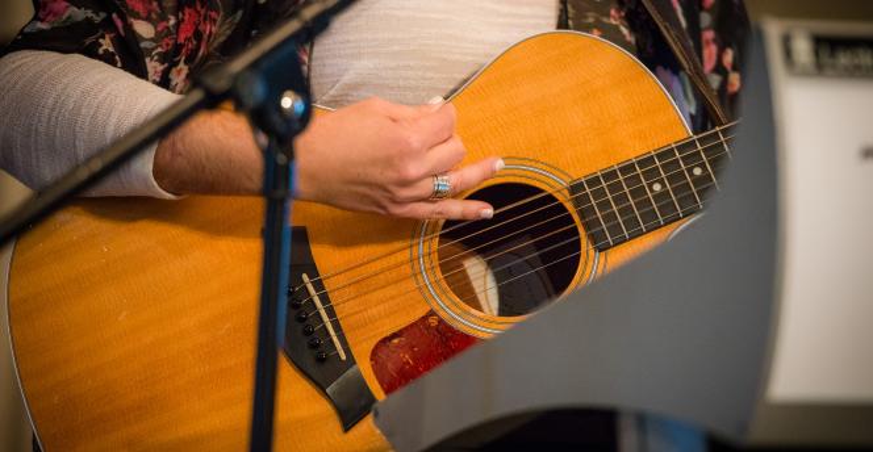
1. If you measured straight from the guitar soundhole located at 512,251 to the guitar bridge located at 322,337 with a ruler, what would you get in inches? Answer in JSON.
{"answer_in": 6.3}
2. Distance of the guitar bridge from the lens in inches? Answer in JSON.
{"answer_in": 34.3}
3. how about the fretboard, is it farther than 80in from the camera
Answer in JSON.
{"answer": false}
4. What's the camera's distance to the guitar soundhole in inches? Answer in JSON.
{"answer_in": 36.2}
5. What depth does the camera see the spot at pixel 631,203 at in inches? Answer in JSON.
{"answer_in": 34.3}
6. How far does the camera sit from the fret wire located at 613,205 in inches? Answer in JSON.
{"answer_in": 34.3}
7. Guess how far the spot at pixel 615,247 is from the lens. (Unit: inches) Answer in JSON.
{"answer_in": 34.2}
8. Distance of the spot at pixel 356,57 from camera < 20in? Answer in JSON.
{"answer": false}
